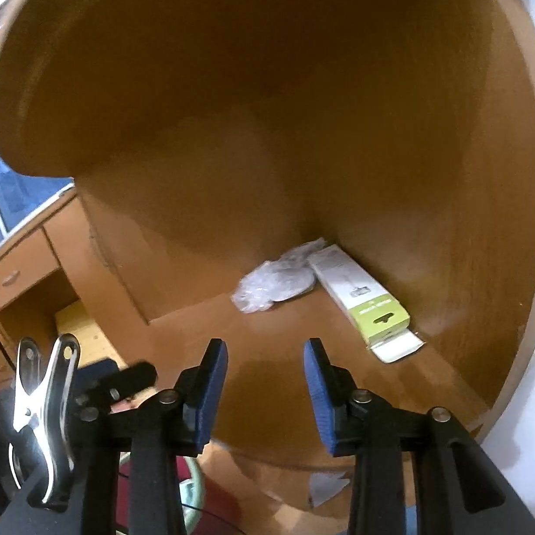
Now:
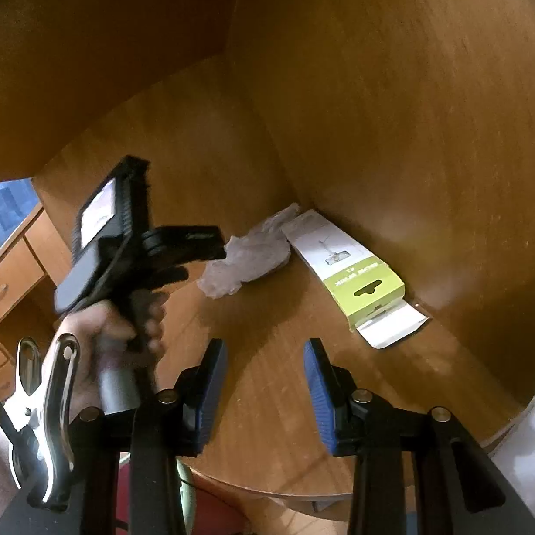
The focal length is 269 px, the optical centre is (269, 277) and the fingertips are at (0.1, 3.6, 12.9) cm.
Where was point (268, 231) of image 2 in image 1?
[297, 259]
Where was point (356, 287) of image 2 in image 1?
[374, 316]
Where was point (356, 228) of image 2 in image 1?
[374, 267]
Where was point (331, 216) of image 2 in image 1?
[352, 253]
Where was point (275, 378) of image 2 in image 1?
[292, 385]
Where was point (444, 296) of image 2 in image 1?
[439, 328]
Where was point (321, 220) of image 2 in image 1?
[344, 256]
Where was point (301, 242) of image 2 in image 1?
[328, 274]
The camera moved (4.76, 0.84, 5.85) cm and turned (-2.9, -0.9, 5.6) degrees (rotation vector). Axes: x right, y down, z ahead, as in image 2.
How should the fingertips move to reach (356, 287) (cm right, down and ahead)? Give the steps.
Match in image 1: (374, 316)
Lens distortion: too large to triangulate
Depth: about 19.6 cm
Right of the camera: about 6.6 cm
Down from the camera: about 0.8 cm
From the fingertips = (right, down, depth) - fingertips = (6.6, 0.8, 19.6) - (0.1, 3.6, 12.9) = (6.5, -2.8, 6.7) cm
Is that point where the fingertips would close? no
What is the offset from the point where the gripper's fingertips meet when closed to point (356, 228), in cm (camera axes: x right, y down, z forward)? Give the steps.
Match in image 1: (374, 267)
Lens distortion: too large to triangulate
Depth: about 25.6 cm
Right of the camera: about 8.8 cm
Down from the camera: about -4.9 cm
From the fingertips = (right, down, depth) - fingertips = (8.8, -4.9, 25.6) - (0.1, 3.6, 12.9) = (8.7, -8.5, 12.7) cm
Is that point where the fingertips would close? no
